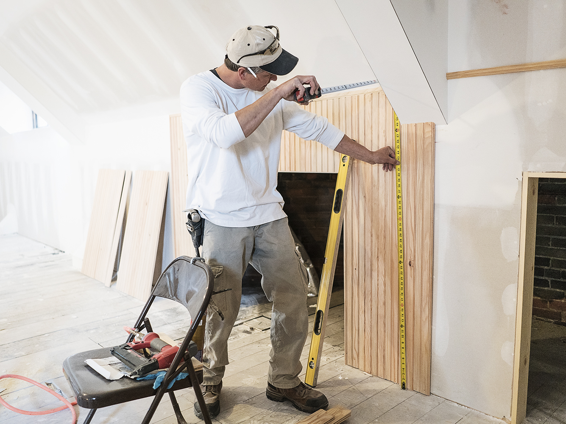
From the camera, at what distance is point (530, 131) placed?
1.85 metres

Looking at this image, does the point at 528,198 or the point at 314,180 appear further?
the point at 314,180

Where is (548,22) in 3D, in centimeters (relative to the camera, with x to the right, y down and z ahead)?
(99, -71, 174)

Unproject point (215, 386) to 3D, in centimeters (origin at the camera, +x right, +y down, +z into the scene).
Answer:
(-31, 81, 214)

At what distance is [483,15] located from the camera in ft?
6.26

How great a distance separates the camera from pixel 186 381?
165cm

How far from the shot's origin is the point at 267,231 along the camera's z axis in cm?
213

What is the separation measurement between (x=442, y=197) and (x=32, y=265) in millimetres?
4840

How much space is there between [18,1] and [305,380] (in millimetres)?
3677

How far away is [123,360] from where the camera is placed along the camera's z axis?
5.59 feet

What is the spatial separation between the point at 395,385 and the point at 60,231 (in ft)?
16.6

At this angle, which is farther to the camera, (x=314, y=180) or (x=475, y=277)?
(x=314, y=180)

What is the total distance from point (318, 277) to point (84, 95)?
292 centimetres

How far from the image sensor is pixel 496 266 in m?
2.00

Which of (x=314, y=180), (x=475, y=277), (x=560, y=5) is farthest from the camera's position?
(x=314, y=180)

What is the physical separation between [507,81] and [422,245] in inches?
31.6

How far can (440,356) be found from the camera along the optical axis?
7.26 ft

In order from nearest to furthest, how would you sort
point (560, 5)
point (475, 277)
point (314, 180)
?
point (560, 5) → point (475, 277) → point (314, 180)

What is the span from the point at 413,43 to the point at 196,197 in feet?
3.69

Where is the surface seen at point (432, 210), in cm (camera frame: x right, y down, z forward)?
(70, -1, 218)

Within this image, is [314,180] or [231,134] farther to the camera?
[314,180]

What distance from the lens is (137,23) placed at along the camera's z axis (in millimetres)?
3094

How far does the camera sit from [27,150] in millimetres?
6843
